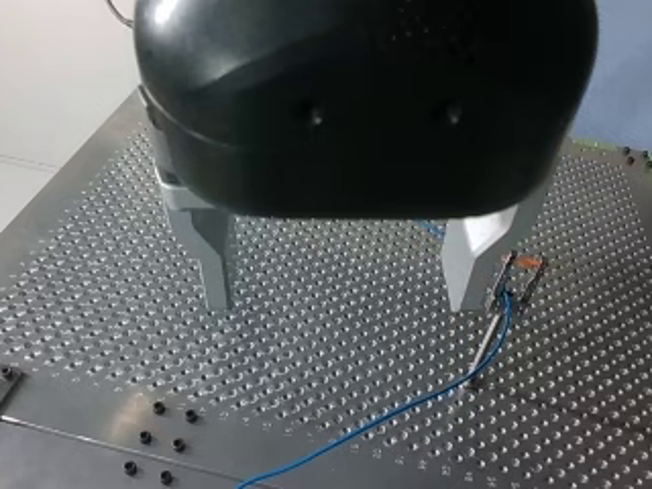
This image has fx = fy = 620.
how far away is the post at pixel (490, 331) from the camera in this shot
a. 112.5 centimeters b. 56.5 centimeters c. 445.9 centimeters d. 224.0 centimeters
b. 56.5 centimeters
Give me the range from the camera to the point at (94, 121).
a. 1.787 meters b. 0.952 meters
a. 1.787 meters
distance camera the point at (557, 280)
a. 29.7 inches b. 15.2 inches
a. 29.7 inches
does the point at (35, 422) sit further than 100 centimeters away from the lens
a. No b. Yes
a. No
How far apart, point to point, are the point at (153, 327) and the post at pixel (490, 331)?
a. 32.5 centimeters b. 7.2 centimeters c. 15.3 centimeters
a. 32.5 centimeters
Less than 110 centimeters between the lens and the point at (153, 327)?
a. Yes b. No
a. Yes
